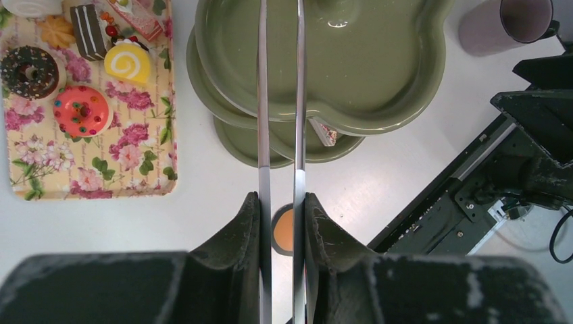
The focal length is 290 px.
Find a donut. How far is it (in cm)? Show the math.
Pixel: (82, 111)
Edges: (80, 86), (84, 136)
Size in the image = sqrt((84 - 80)^2 + (136 - 86)^2) = 50 px
Real size ≈ 6.6 cm
Depth = focal length * real size / size in the image = 290 * 6.6 / 50 = 38.3 cm
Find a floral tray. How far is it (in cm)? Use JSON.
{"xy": [116, 165], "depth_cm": 41.6}
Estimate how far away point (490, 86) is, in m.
0.51
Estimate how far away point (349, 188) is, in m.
0.48
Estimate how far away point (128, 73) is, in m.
0.38
